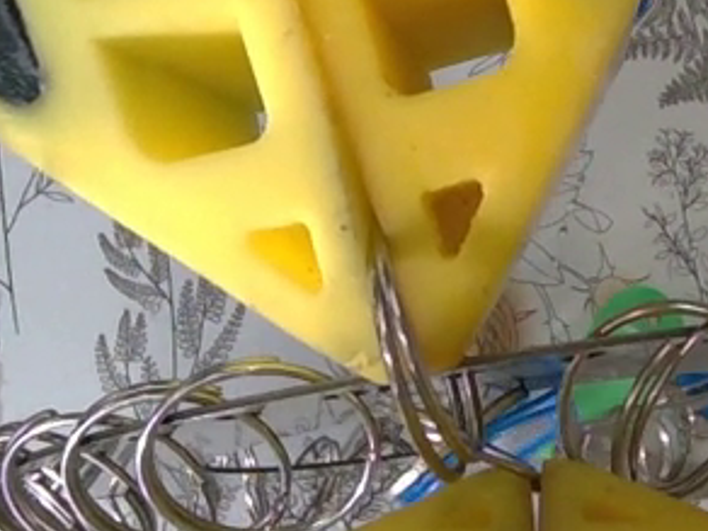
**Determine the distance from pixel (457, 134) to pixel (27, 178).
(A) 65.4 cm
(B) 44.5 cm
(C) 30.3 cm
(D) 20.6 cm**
D

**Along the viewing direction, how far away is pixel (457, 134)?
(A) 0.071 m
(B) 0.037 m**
A

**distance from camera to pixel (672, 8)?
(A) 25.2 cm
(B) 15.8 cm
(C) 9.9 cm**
A

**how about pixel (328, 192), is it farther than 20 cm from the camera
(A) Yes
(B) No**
B

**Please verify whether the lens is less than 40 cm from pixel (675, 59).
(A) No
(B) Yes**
B

